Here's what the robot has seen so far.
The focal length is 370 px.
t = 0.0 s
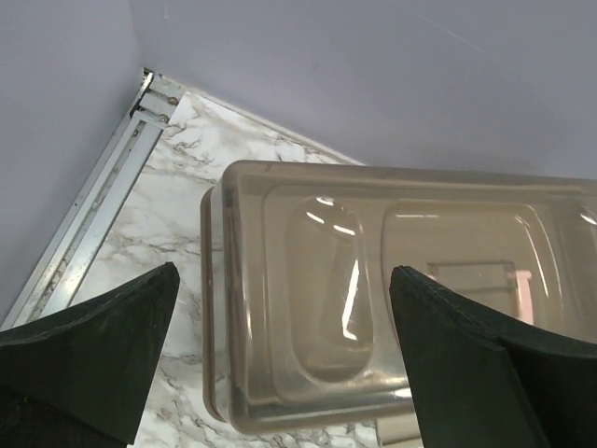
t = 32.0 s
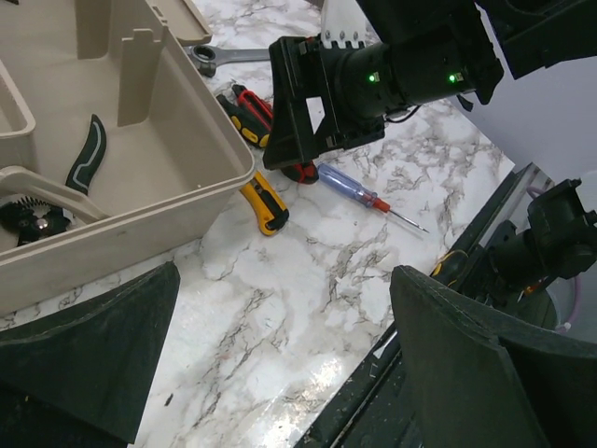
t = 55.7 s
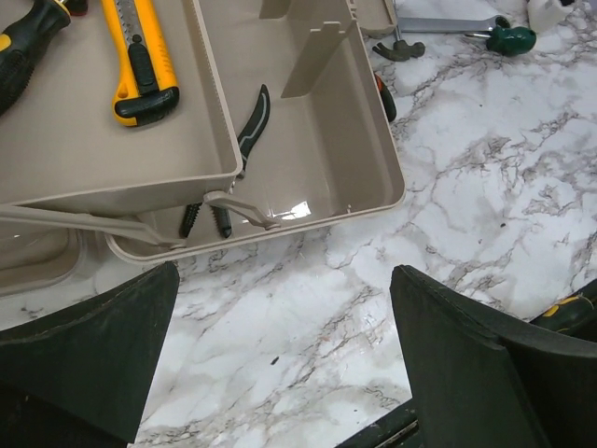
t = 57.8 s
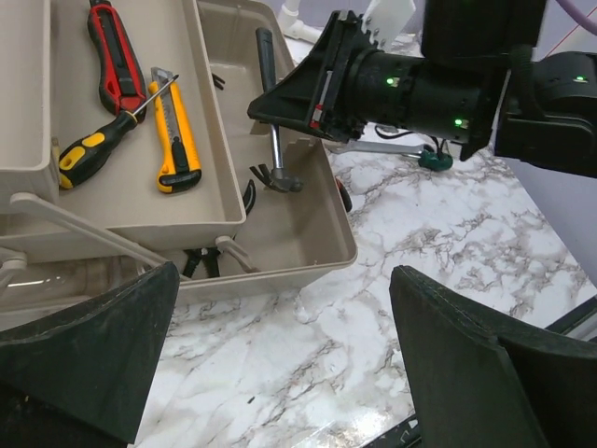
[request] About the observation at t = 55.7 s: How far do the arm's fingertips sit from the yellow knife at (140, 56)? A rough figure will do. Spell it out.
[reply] sixteen centimetres
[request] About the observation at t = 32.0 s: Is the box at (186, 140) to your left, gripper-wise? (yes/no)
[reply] yes
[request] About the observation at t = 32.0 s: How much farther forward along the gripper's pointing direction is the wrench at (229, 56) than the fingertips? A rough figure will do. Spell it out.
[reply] forty-two centimetres
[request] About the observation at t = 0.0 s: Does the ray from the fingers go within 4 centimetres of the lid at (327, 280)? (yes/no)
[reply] no
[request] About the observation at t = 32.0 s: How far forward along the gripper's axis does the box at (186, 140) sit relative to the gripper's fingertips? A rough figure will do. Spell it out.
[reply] twenty centimetres
